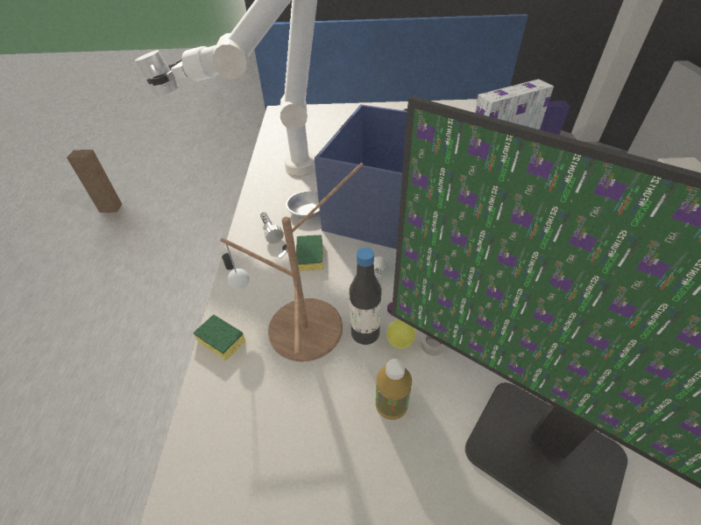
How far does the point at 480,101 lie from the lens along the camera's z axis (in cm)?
100.9

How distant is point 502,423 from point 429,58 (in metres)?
1.333

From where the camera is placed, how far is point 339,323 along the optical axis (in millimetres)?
836

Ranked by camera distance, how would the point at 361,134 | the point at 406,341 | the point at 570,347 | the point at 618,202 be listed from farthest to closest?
the point at 361,134
the point at 406,341
the point at 570,347
the point at 618,202

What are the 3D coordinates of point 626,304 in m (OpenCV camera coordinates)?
(0.279, 0.042, 0.404)

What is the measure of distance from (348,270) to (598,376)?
581 millimetres

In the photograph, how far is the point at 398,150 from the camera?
1.151 metres

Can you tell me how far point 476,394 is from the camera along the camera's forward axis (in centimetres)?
73.2

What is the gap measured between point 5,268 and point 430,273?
2.636 meters

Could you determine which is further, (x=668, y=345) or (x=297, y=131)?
(x=297, y=131)

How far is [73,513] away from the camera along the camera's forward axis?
1.369 m

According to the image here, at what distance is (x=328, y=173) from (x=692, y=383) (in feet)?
2.414

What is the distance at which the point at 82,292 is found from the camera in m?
2.083

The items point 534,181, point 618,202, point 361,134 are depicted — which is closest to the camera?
point 618,202

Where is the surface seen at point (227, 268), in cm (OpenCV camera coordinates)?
(-29.9, 1.4, 96.8)

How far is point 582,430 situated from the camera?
0.572m

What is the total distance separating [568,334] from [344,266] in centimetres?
57.4

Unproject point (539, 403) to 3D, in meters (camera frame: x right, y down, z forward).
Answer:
(0.335, 0.251, 0.706)

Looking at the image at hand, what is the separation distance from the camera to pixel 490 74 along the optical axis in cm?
155.2

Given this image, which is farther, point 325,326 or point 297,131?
point 297,131

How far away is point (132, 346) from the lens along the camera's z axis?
72.38 inches

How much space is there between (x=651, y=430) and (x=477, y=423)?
0.260m
